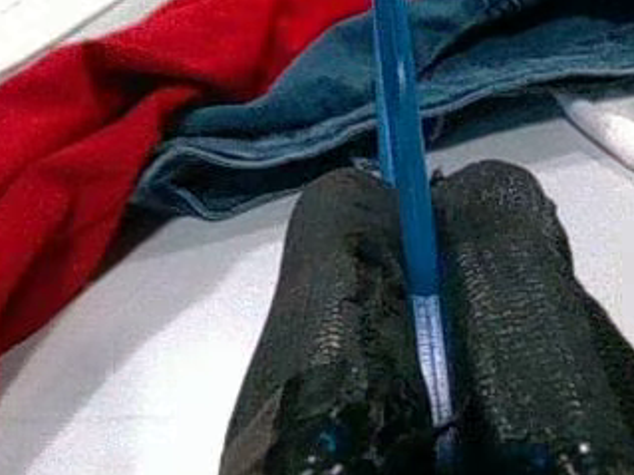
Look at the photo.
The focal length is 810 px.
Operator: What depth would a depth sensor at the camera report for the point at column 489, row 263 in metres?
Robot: 0.072m
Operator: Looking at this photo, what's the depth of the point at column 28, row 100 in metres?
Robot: 0.298m
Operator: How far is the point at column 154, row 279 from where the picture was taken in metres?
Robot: 0.317m
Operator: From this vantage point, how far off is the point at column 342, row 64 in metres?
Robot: 0.338m
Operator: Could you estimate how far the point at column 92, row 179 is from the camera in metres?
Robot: 0.304m
